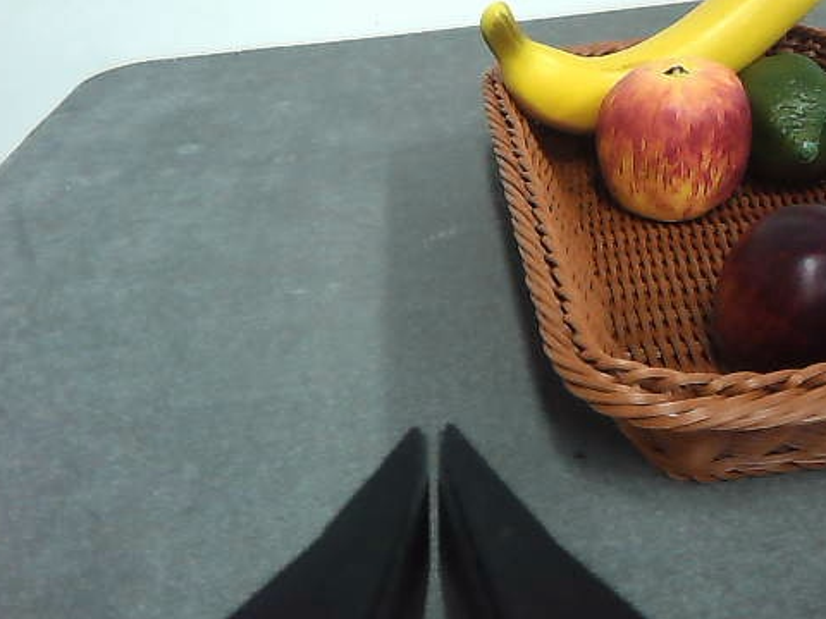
Please estimate how far the brown wicker basket @ x=560, y=263 lies from the green fruit @ x=795, y=114. Tell me briefly. Answer: Straight line: 17.0 cm.
The red-and-yellow apple @ x=675, y=138 vs the brown wicker basket @ x=560, y=263, which is nearer the lens? Answer in a sentence. Answer: It's the brown wicker basket.
What's the distance to the banana @ x=684, y=26 from the camera position? Tell me briefly. Answer: 40.2 cm, roughly.
Figure out whether the green fruit @ x=795, y=114 or the plum @ x=818, y=288 is nearer the camera. Tell me briefly. Answer: Going with the plum.
